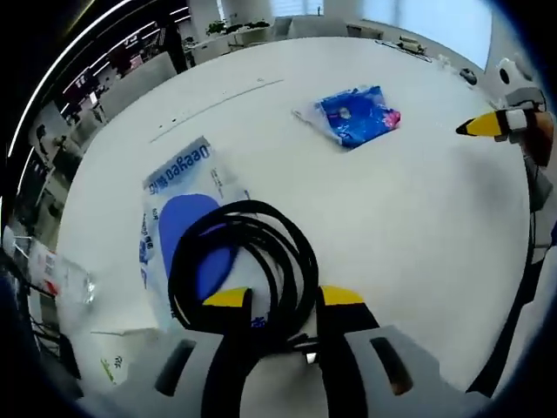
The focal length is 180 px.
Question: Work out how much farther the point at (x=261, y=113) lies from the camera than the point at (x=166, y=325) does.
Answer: 14.4cm.

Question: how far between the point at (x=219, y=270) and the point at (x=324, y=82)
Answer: They're about 36.1cm apart.

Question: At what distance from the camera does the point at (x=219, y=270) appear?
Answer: It's about 13.0cm away.

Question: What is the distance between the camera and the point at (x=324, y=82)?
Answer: About 29.5cm from the camera.

